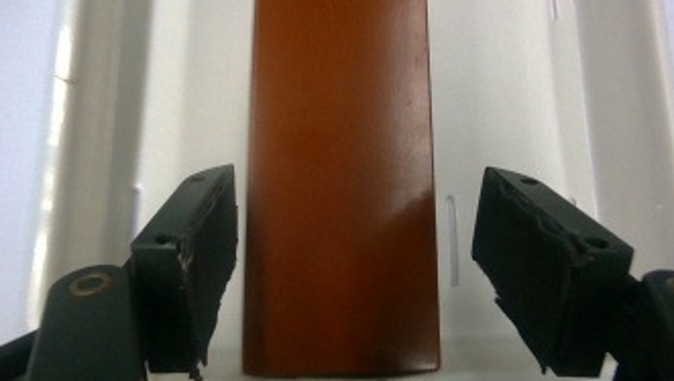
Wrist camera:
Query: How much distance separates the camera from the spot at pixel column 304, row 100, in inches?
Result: 4.4 inches
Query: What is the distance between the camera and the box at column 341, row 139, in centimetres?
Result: 11.2 centimetres
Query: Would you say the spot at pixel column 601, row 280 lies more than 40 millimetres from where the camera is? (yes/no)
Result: Yes
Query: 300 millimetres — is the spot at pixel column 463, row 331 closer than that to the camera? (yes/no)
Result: Yes
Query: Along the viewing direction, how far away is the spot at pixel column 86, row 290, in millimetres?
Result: 62 millimetres
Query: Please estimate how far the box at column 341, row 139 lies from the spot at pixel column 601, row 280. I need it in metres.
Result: 0.063 metres
